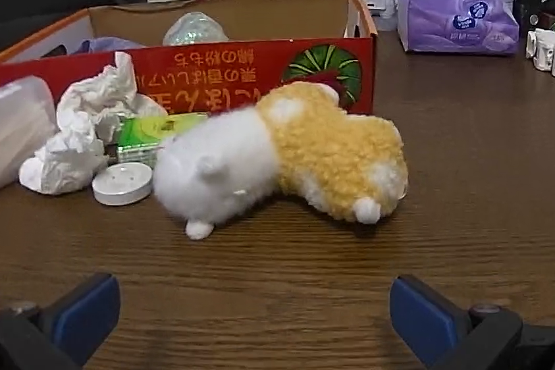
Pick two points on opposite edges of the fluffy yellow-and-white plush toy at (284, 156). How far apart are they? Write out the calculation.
True size ≈ 12.9 cm
Endpoints: (155, 168), (402, 147)
Apparent size = √((402 − 155)² + (168 − 147)²) = 248 px
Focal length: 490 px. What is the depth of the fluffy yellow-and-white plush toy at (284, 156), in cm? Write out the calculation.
Depth = focal length × true size ÷ apparent size = 490 × 12.9 ÷ 248 = 25.5 cm
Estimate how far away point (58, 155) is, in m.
0.287
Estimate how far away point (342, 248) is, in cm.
24.6
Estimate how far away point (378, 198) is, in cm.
23.3
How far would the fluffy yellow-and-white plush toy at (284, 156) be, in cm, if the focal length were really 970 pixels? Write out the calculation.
Depth = focal length × true size ÷ apparent size = 970 × 12.9 ÷ 248 = 50.5 cm
